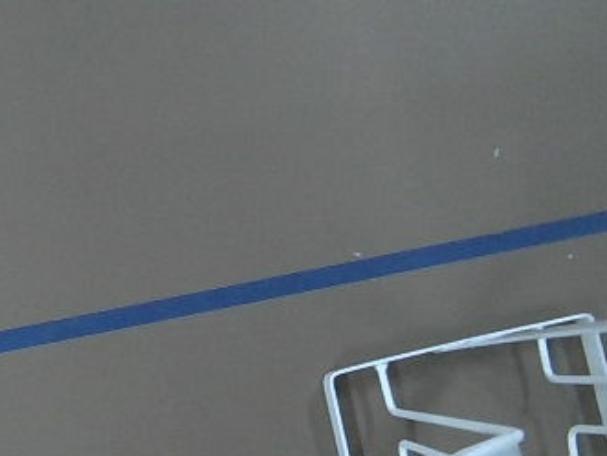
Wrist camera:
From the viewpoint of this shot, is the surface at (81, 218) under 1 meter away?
yes
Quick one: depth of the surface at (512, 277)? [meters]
0.434 meters
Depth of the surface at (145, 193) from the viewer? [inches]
16.1 inches
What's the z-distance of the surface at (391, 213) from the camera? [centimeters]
42.9 centimeters
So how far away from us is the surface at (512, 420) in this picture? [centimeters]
41.9 centimeters
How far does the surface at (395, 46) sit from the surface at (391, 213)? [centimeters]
8.5 centimeters
